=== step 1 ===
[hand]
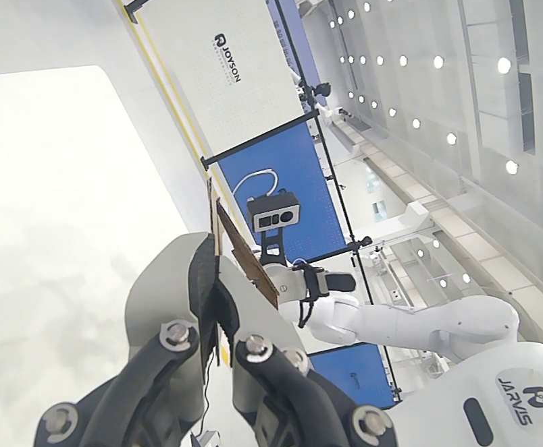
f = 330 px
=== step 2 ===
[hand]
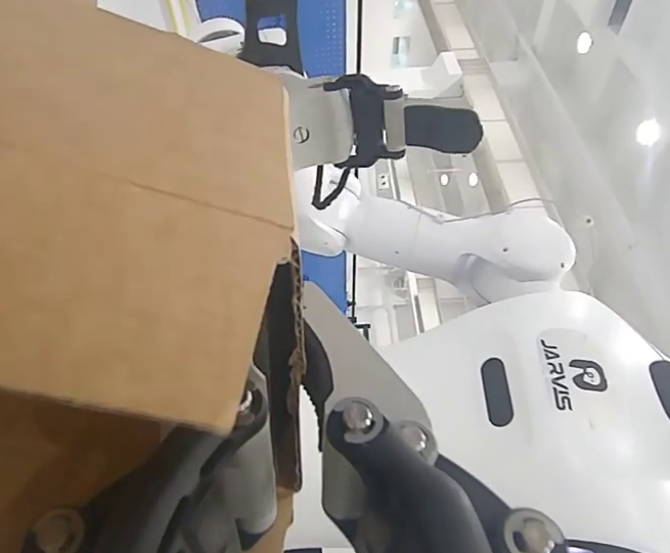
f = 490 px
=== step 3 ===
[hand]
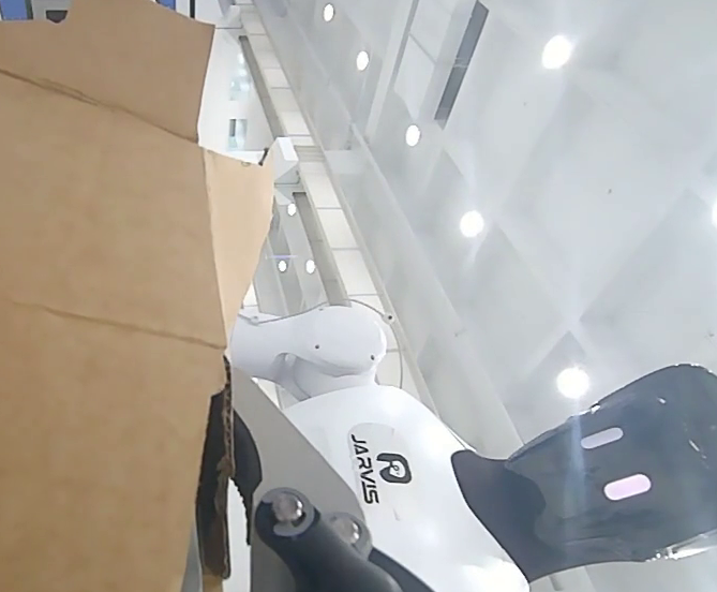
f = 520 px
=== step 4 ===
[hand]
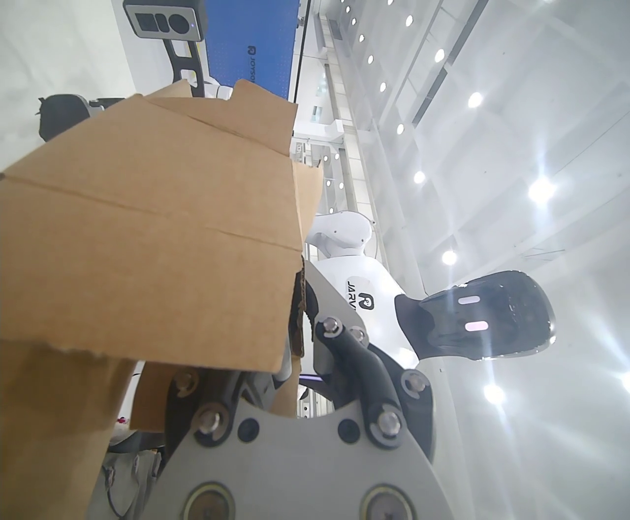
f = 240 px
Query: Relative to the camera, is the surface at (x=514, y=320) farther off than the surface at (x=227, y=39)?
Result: no
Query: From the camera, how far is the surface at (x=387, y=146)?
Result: Roughly 5.57 m.
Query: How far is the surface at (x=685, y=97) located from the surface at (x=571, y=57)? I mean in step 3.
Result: It's about 1.01 m.
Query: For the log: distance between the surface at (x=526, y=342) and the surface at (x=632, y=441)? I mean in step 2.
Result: They're about 0.12 m apart.
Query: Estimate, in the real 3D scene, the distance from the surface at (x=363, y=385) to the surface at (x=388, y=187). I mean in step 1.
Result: My estimate is 4.62 m.
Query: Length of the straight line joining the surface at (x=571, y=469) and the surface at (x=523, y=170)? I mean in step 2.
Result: I get 6.12 m.
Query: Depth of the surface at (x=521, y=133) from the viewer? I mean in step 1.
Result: Roughly 5.08 m.
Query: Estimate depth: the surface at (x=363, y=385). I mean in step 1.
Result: 3.84 m from the camera.
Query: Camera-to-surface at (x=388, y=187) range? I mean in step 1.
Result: The camera is 7.37 m from the surface at (x=388, y=187).
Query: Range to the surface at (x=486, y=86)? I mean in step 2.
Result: I'd say 6.43 m.
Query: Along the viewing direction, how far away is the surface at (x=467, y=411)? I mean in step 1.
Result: Maybe 0.45 m.
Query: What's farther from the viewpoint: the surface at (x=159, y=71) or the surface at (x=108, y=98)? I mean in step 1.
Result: My answer is the surface at (x=159, y=71).
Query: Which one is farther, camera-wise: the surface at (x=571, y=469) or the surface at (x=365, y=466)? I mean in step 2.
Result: The surface at (x=571, y=469) is further.
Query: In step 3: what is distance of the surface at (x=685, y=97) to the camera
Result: Its depth is about 4.34 m.
